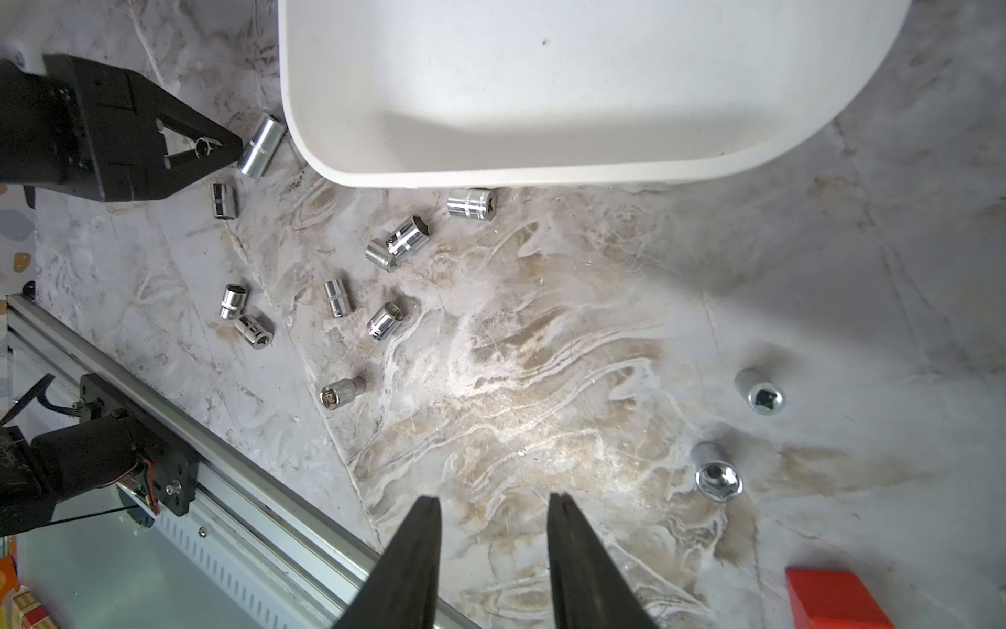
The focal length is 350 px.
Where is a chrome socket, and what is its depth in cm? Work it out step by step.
Pixel: (389, 315)
Edge pixels: (370, 336), (398, 307)
Size in pixels = √((398 − 370)² + (336 − 307)²) = 40 px
True size ≈ 2.6 cm
Depth = focal length × true size ÷ size in pixels = 350 × 2.6 ÷ 40 = 22.8 cm
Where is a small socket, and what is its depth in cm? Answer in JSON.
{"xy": [256, 335], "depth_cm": 28.6}
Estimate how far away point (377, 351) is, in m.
0.258
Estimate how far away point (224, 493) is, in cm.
34.2
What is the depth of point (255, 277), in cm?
29.8
